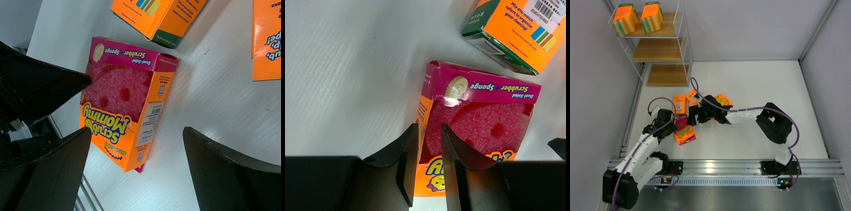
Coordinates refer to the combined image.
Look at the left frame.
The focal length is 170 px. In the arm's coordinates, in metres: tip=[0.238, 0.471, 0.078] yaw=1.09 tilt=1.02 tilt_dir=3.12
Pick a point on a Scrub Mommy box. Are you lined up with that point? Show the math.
Scrub Mommy box: at (112, 127)
Spot straight below the gripper: (168, 124)
Error right in the picture ≈ -0.047 m
Error up in the picture ≈ -0.003 m
Picture right, in the arm's axes = (cos(yaw), sin(yaw)) = (cos(1.09), sin(1.09)) = (0.462, 0.887)
Picture up, in the arm's axes = (-sin(yaw), cos(yaw)) = (-0.887, 0.462)
Move = error right · picture right + error up · picture up = -0.047 · (0.462, 0.887) + (-0.003) · (-0.887, 0.462) = (-0.019, -0.043) m
Target = tip + move = (0.238, 0.471) + (-0.019, -0.043) = (0.219, 0.428) m
Length of the move = √((-0.019)² + (-0.043)²) = 0.047 m
Lined up (within 0.02 m)? 0.047 ≥ 0.02, so no
